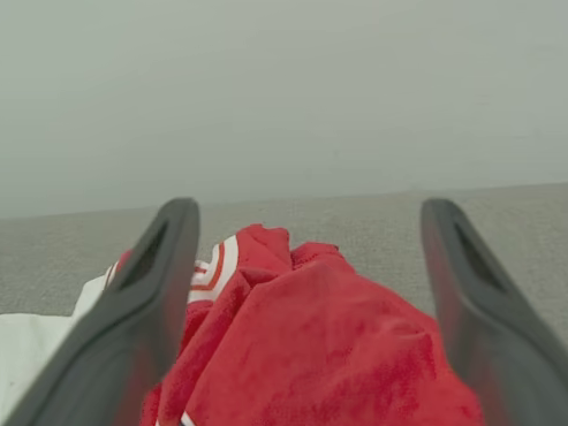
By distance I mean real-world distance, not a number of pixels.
Straight-line distance, the point at x=96, y=149 to the point at x=111, y=89?
Answer:
3.4 inches
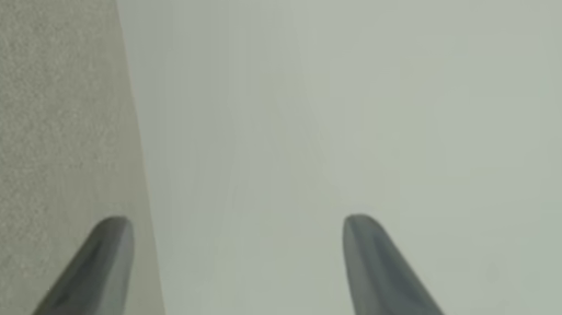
Straight-line distance, the point at x=281, y=178 to the point at x=456, y=247?
Answer:
10.6 inches
